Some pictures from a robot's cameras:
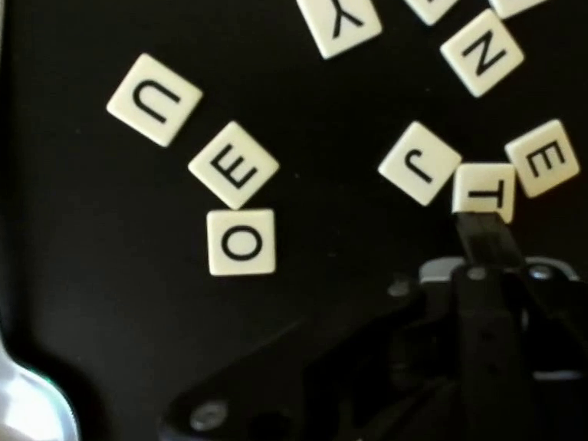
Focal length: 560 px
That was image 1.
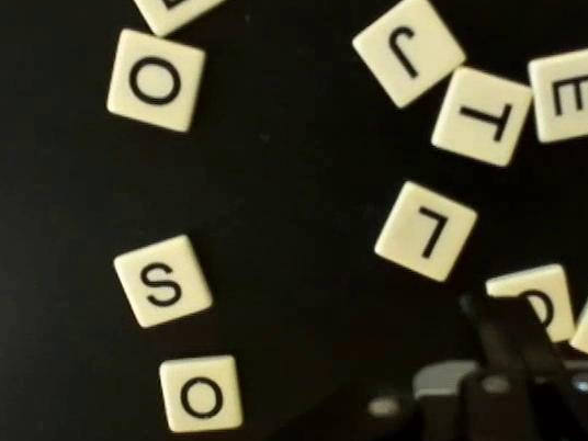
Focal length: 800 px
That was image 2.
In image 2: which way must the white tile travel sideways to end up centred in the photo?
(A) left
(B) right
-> A
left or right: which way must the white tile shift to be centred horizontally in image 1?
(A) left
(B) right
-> B
